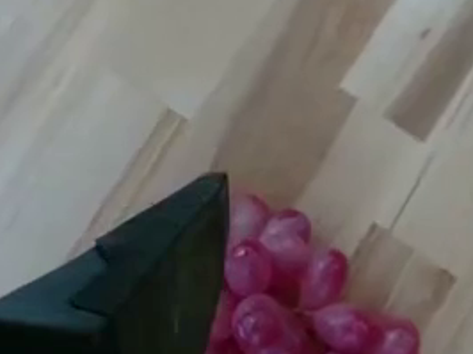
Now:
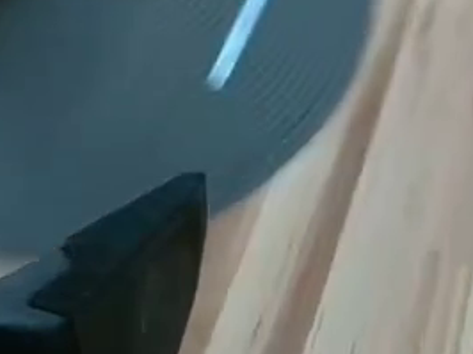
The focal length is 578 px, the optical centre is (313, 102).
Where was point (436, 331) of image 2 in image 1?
out of view
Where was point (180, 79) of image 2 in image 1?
out of view
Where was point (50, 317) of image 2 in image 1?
on the gripper
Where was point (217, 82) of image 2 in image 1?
out of view
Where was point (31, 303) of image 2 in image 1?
on the gripper
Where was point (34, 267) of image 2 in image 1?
on the gripper
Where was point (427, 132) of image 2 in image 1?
out of view
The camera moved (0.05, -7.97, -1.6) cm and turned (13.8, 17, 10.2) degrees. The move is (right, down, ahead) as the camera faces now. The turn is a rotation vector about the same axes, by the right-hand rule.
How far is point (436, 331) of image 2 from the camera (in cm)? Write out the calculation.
In image 1: out of view, so can't triangulate
Depth by eye ≈ 29.8 cm
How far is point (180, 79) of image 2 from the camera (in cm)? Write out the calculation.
In image 1: out of view, so can't triangulate
Depth by eye ≈ 30.2 cm
